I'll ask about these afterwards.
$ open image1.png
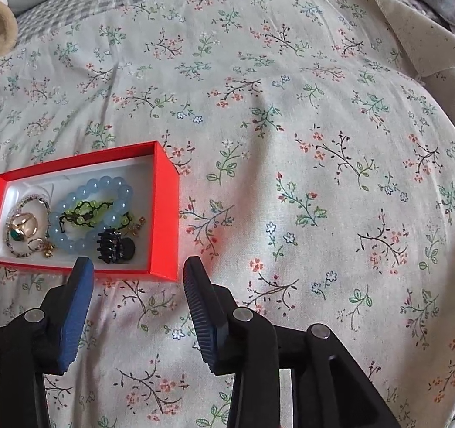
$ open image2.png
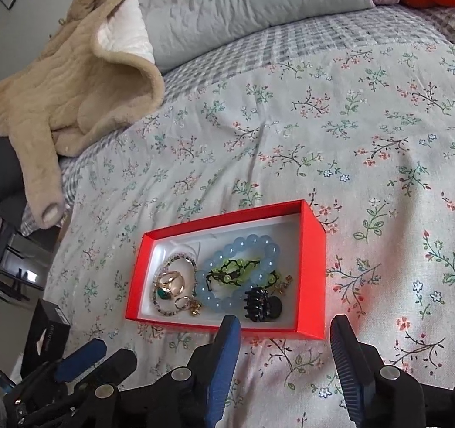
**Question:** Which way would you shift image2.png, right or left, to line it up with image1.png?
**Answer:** left

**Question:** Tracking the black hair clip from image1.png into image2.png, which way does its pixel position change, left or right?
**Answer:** right

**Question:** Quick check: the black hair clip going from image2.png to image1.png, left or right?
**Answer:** left

